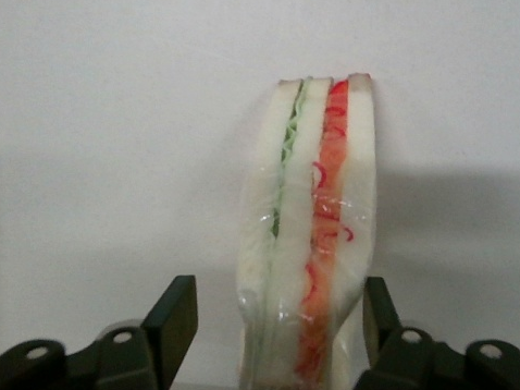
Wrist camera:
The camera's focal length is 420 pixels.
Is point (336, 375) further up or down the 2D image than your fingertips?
Point (336, 375) is further down in the 2D image.
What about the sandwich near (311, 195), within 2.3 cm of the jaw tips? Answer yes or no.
No.
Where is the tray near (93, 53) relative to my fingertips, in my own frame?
It's 10.1 cm left, 9.5 cm up and 7.1 cm forward.
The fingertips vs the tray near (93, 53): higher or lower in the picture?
In the picture, the fingertips appear lower than the tray near (93, 53).
